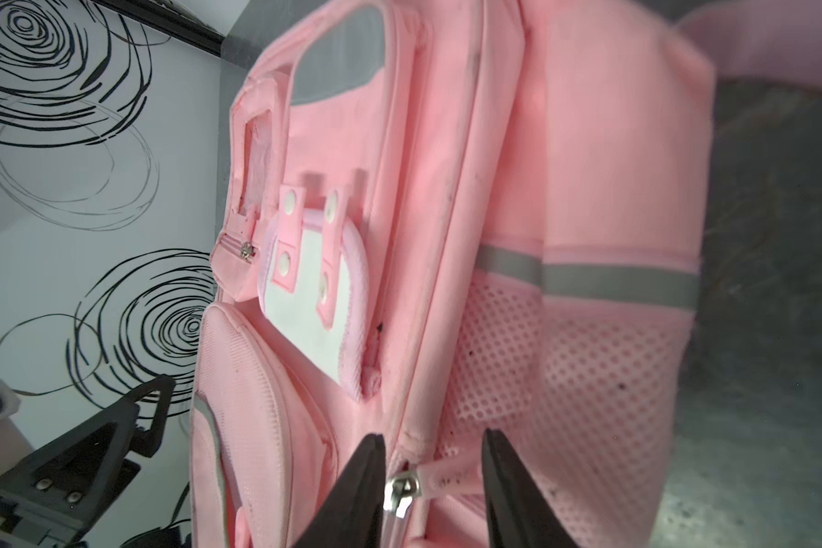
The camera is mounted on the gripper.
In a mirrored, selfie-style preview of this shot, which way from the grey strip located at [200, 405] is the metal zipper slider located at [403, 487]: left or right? Left
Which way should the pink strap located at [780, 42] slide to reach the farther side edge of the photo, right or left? Left
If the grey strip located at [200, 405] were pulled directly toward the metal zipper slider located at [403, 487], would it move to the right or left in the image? Right
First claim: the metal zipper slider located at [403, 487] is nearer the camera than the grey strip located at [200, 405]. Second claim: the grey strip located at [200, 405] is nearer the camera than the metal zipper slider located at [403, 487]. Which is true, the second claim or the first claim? The first claim
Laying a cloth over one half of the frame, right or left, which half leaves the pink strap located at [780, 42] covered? Right
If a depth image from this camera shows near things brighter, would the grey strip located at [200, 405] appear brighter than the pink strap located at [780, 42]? No
